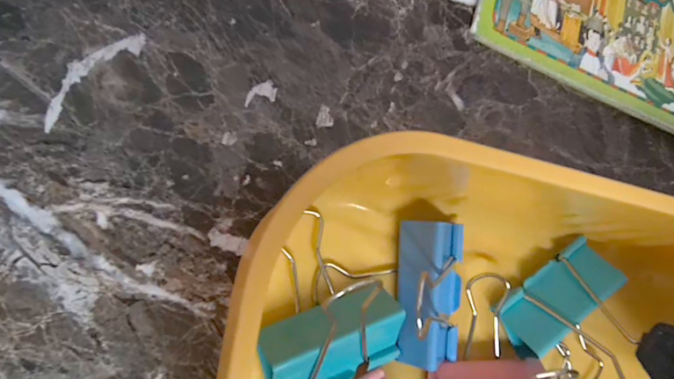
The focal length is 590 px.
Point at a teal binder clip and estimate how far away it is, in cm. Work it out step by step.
Location: (545, 309)
Edge pixels: (510, 338), (604, 260)
Apparent size = √((604 - 510)² + (338 - 260)²) = 122 px
Actual size ≈ 4.9 cm
Distance = focal length · actual size / apparent size = 590 · 4.9 / 122 = 23.7 cm
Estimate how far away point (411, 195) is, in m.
0.22
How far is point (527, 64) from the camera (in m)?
0.25
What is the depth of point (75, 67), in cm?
18.7
